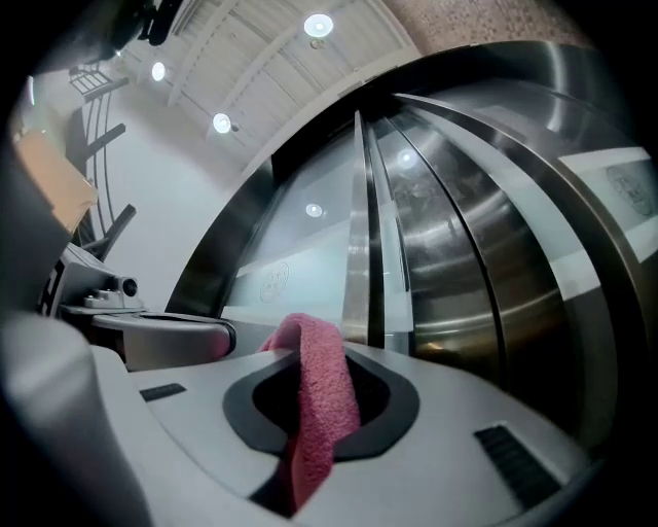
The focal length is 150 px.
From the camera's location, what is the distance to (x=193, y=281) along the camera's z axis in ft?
1.88

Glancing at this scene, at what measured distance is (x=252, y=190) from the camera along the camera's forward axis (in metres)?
0.94

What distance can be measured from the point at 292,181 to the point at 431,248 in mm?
965

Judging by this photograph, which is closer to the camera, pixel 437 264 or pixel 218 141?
pixel 437 264

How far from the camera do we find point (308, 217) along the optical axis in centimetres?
47.5

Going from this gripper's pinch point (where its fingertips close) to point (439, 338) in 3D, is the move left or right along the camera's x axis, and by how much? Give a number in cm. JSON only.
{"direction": "right", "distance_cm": 12.1}

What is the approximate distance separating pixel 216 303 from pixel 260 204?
0.69 meters

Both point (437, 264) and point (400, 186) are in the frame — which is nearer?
point (437, 264)

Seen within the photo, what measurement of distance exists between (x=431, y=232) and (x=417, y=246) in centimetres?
3.0

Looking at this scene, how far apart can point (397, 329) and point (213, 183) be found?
4.98 m

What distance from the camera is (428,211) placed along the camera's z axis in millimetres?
214

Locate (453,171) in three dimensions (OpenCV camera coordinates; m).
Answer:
(0.228, -0.169, 0.213)

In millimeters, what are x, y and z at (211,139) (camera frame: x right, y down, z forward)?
(-3527, -3704, 3193)

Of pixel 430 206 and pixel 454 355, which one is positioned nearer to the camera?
pixel 454 355

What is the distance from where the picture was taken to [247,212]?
874mm

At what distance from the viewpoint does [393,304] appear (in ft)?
0.60

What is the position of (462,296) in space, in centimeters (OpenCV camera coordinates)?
(14.4, 3.6, 13.6)

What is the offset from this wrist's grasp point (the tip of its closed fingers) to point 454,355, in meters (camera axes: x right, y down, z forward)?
(0.130, 0.037, 0.007)

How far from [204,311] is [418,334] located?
80.7 centimetres

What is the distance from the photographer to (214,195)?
329.5 cm

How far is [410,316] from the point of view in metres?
0.16

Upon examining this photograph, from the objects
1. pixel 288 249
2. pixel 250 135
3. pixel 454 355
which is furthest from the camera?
pixel 250 135

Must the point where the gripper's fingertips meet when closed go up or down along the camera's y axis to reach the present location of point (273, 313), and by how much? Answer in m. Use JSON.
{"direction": "down", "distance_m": 0.063}

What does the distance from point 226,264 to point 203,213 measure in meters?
3.60

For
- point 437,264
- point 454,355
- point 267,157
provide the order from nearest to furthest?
point 454,355
point 437,264
point 267,157

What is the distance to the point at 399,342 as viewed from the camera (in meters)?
0.16

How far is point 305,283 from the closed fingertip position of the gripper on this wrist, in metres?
0.22
